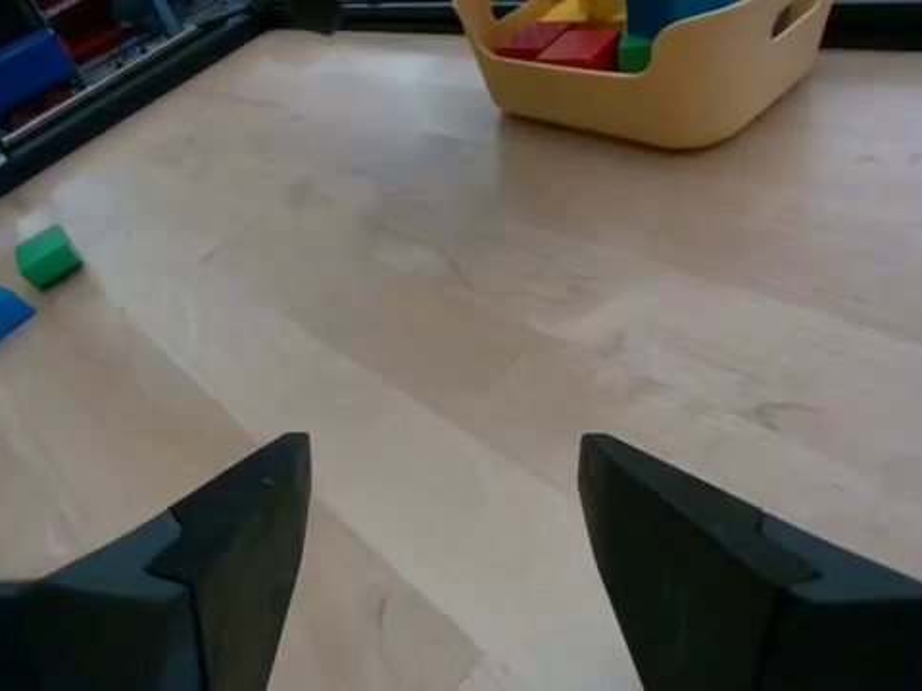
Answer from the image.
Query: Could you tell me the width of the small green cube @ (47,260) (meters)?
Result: 0.031 metres.
